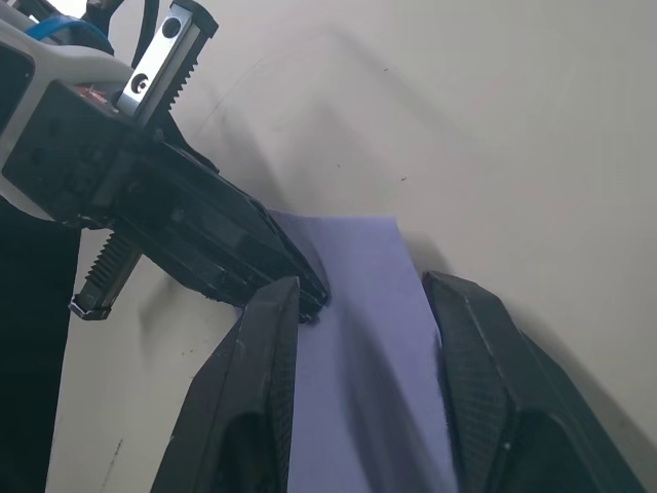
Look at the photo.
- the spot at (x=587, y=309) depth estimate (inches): 3
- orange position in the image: no orange in this image
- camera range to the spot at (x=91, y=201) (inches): 5
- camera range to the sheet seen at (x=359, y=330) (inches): 4
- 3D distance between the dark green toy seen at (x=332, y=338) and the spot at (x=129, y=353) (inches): no dark green toy in view
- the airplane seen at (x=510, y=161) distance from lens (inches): can't see any airplane
